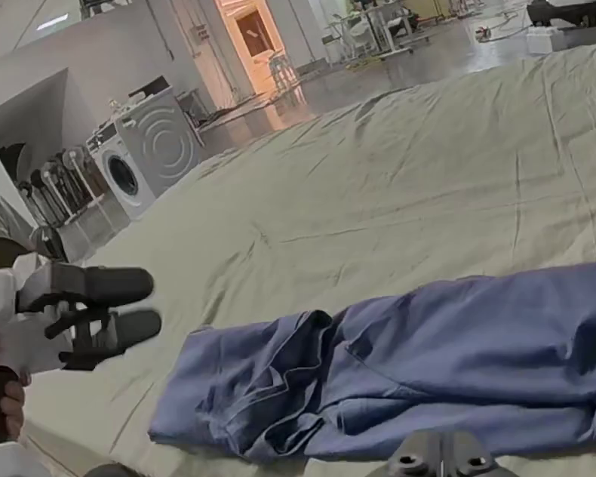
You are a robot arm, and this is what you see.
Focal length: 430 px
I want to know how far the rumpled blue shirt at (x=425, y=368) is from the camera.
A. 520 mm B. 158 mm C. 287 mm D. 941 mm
C
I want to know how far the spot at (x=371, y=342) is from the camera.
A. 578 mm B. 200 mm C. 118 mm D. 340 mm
D
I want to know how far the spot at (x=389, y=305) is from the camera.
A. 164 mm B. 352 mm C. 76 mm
B
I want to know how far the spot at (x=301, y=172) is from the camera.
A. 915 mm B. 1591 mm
A
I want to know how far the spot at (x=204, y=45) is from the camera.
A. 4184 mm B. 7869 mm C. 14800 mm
B
